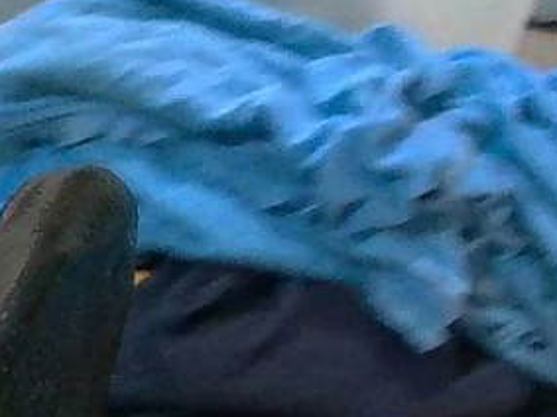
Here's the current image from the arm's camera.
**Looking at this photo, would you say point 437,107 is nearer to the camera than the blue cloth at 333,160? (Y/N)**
N

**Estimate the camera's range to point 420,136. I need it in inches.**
11.2 in

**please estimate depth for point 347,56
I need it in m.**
0.333 m

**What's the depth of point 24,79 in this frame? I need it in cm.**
33.6 cm

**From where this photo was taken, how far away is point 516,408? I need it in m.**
0.307 m

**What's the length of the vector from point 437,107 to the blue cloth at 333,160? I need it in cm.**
7.5 cm

